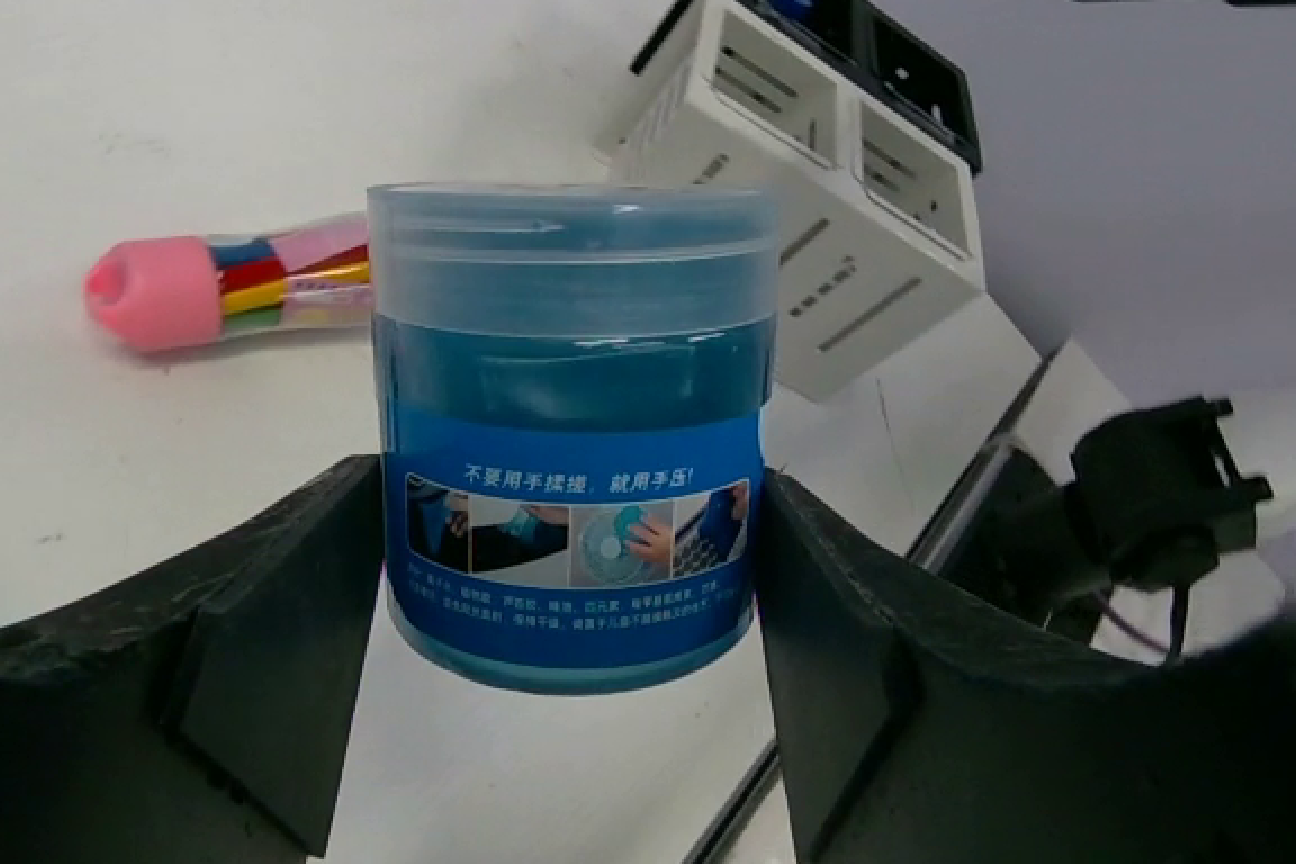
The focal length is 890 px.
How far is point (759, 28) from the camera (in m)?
0.457
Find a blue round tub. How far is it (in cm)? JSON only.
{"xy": [570, 439], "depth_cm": 11.5}
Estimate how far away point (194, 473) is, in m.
0.327
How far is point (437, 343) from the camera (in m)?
0.118
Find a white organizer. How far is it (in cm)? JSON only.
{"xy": [831, 226], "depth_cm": 43.4}
